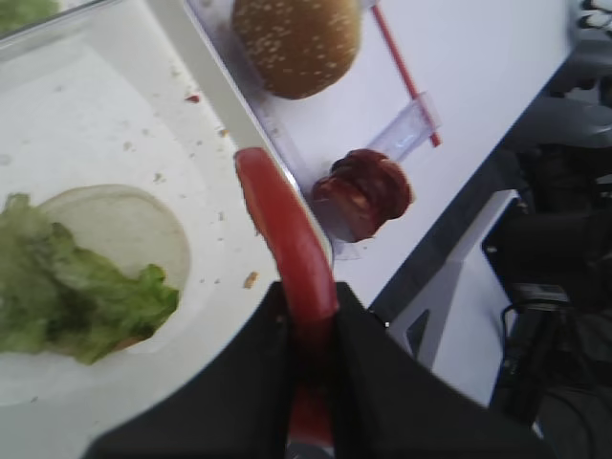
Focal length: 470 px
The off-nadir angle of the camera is 40 degrees.
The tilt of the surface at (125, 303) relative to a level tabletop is 21 degrees.
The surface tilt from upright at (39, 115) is 85 degrees.
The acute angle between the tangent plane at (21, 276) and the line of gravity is 64 degrees.
